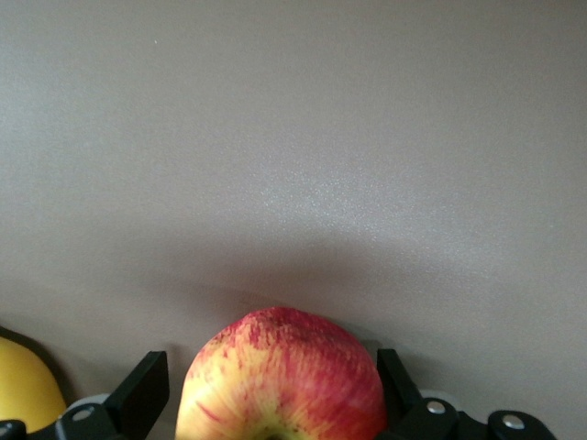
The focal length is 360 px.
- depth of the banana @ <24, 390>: 140 millimeters
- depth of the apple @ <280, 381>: 105 millimeters
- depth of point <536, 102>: 156 millimeters
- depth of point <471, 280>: 154 millimeters
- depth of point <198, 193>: 160 millimeters
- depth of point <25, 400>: 138 millimeters
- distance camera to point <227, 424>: 102 millimeters
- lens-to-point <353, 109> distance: 159 millimeters
